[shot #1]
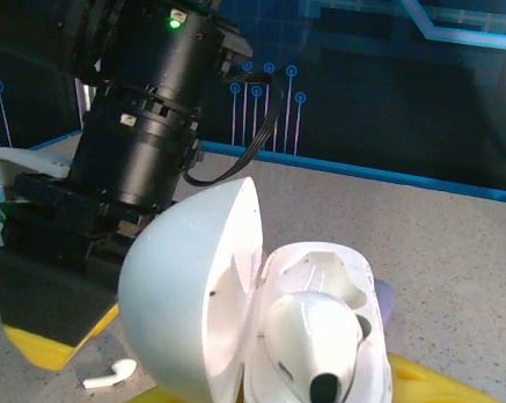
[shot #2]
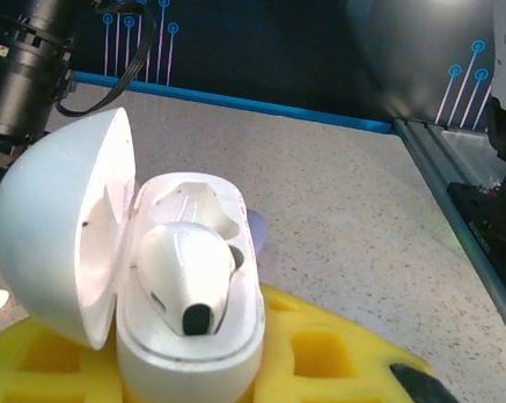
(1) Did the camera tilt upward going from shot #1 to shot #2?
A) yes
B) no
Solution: B
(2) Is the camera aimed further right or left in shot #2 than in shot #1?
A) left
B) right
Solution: B
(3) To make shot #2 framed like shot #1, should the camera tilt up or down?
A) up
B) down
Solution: A
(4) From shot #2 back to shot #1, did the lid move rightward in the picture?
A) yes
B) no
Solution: A
